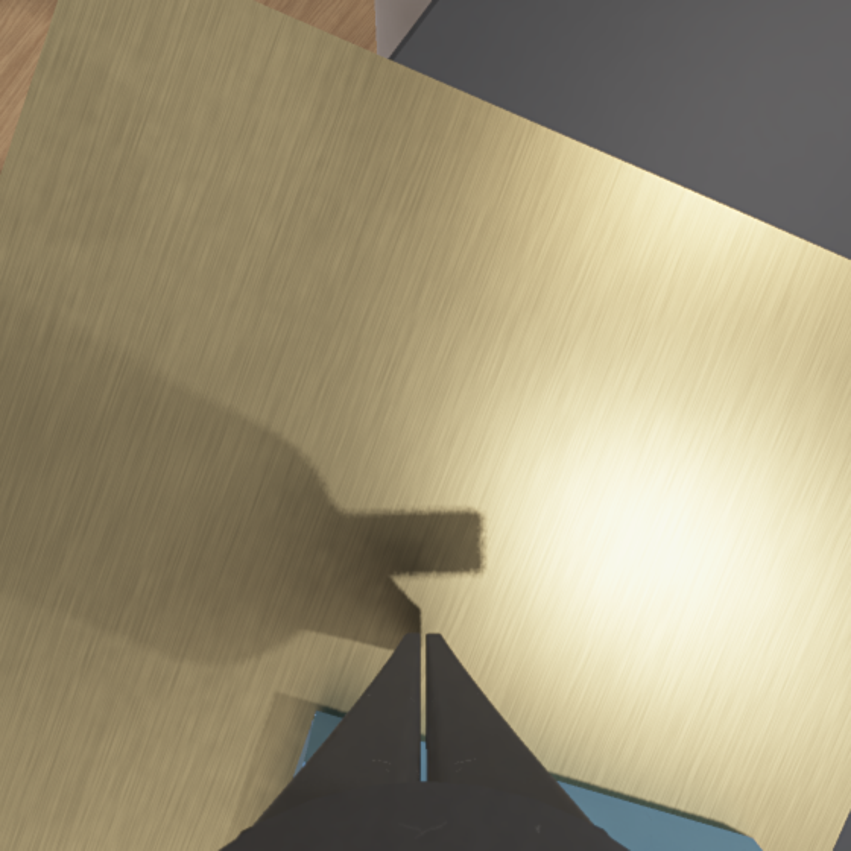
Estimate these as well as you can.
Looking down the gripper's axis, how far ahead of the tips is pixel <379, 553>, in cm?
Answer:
Close to 0.7 cm.
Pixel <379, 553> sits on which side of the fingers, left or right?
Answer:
Left, judging by the image.
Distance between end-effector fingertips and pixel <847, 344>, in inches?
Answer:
Around 5.3 in to pixel <847, 344>.
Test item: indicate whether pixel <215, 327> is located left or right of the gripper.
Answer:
Hmm, left.
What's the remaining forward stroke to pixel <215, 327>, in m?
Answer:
0.006 m more.
